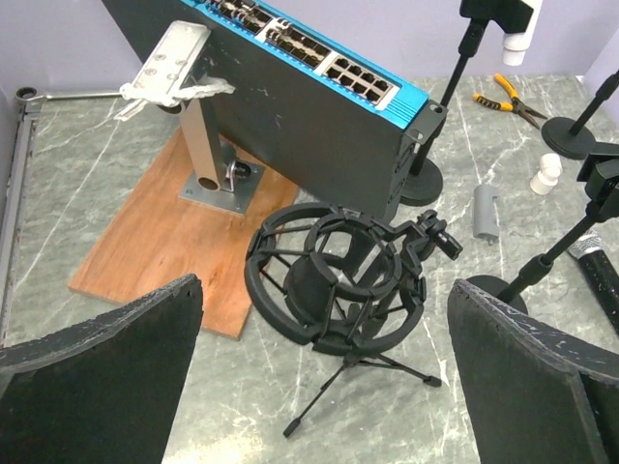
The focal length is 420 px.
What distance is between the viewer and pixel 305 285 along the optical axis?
0.20 metres

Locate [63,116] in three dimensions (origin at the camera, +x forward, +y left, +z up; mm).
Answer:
(708, 398, 188)

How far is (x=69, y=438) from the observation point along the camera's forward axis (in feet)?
0.26

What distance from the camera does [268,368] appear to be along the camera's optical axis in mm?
512

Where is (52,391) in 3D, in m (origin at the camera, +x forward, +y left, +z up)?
(0.075, 0.044, -0.028)

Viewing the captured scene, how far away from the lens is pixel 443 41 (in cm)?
80.7

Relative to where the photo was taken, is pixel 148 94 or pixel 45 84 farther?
pixel 45 84

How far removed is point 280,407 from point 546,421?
45.5 cm

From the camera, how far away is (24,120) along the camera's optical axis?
0.70 meters

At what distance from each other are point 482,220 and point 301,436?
16.46 inches

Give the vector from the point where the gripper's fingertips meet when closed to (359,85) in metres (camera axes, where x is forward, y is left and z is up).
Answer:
(0.218, -0.039, 0.148)

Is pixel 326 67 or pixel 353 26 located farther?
pixel 353 26

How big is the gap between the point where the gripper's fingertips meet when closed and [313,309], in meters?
0.06

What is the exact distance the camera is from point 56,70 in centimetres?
71.0

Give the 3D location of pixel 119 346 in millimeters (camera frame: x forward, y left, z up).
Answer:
(96, 42, -26)

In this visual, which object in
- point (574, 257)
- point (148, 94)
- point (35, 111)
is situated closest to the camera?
point (148, 94)

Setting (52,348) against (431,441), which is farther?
(431,441)

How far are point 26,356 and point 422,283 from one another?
188 millimetres

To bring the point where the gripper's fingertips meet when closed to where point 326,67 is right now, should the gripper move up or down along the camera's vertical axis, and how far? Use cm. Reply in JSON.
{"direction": "up", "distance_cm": 16.6}

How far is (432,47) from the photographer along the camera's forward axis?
0.82m

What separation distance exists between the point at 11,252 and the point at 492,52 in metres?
0.92

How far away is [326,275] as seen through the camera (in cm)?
19.4

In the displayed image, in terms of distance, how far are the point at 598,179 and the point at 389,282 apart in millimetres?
236

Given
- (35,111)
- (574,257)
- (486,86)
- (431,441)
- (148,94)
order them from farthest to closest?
1. (486,86)
2. (35,111)
3. (574,257)
4. (431,441)
5. (148,94)

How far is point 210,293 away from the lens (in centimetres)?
54.6

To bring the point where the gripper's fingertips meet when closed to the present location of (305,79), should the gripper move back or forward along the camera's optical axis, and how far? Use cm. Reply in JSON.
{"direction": "forward", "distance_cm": 23.3}

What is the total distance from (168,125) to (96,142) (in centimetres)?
11.3
